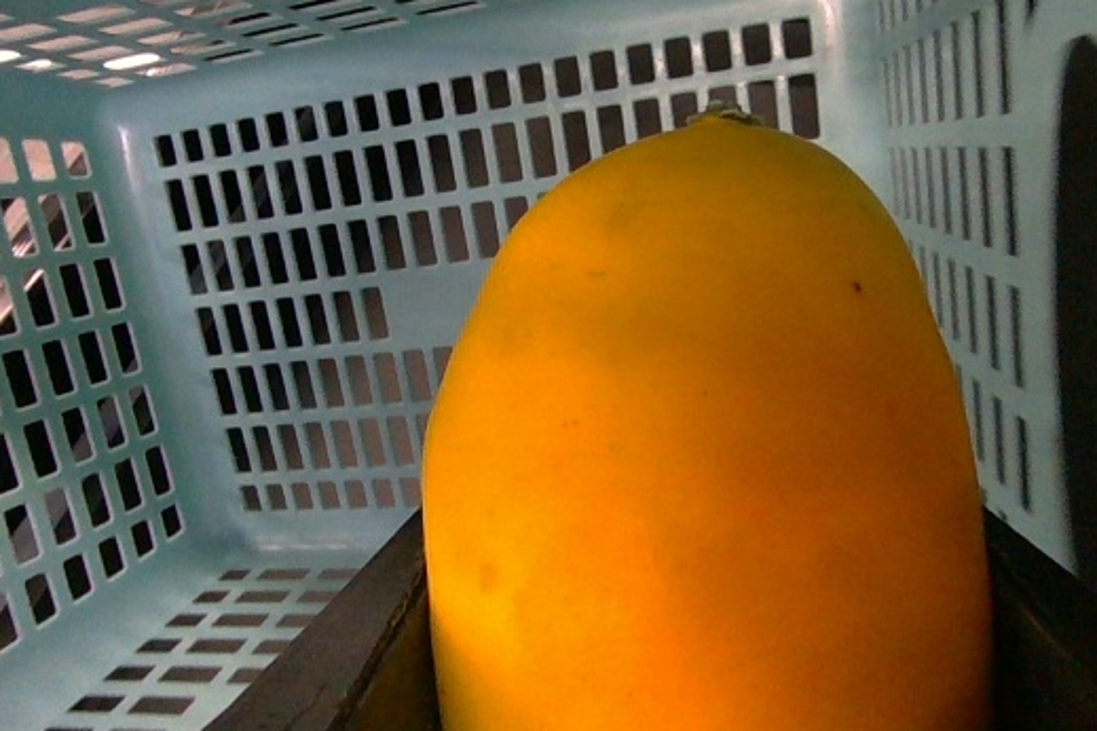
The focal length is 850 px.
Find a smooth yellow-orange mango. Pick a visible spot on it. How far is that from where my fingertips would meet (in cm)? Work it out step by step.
Where the fingertips would meet: pixel (681, 516), depth ≈ 10.0 cm
Smooth yellow-orange mango: pixel (711, 486), depth ≈ 6.9 cm
Forward = object depth - fingertip depth = 6.9 - 10.0 = -3.1 cm
Right of the fingertips ≈ 0.0 cm
Down from the fingertips ≈ -0.9 cm
Total distance = √(forward² + right² + down²) = √((-3.1)² + 0.0² + (-0.9)²) = 3.2 cm
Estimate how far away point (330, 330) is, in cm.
34.9
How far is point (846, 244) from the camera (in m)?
0.08
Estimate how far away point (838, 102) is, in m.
0.28
